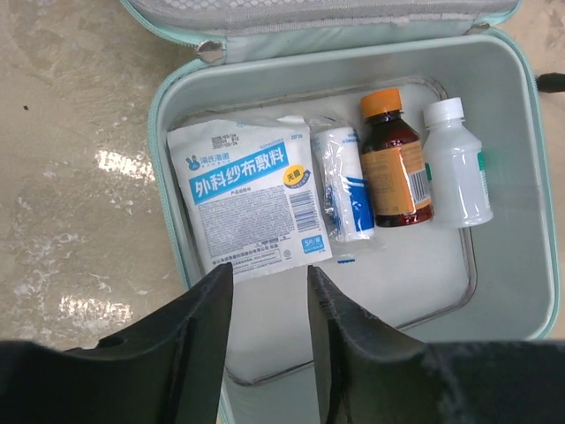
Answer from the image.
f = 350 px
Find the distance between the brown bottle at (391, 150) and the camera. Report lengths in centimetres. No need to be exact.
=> That's 24 centimetres.
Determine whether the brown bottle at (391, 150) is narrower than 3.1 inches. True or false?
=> true
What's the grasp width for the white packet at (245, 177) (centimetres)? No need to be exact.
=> 9 centimetres wide.
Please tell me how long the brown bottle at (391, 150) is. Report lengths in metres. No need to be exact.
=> Probably 0.10 metres.
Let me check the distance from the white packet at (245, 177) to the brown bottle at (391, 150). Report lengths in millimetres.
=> Straight line: 103 millimetres.
